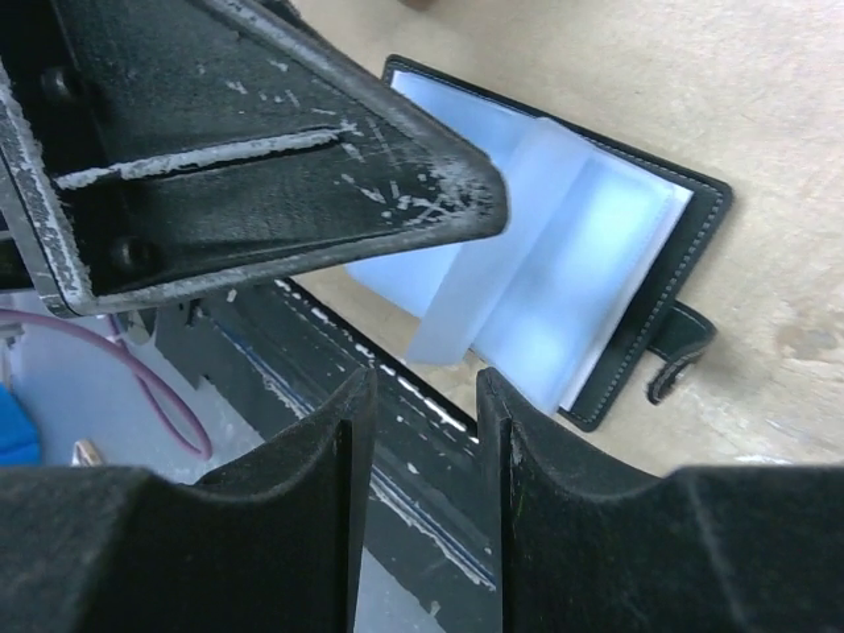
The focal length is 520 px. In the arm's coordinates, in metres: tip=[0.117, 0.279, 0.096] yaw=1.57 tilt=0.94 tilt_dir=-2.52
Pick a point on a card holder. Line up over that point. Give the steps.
Card holder: pixel (657, 323)
Going straight down, the gripper lands at: (535, 339)
Gap right in the picture ≈ 0.042 m
Gap up in the picture ≈ 0.010 m
Picture right, in the arm's axes = (cos(yaw), sin(yaw)) = (cos(1.57), sin(1.57)) = (0.001, 1.000)
Picture up, in the arm's axes = (-sin(yaw), cos(yaw)) = (-1.000, 0.001)
Move = gap right * picture right + gap up * picture up = 0.042 * (0.001, 1.000) + 0.010 * (-1.000, 0.001) = (-0.010, 0.042) m
Target = tip + move = (0.117, 0.279) + (-0.010, 0.042) = (0.107, 0.321) m
Distance to move = sqrt((-0.010)^2 + 0.042^2) = 0.043 m
Lined up before moving (within 0.02 m)? 0.043 >= 0.02, so no
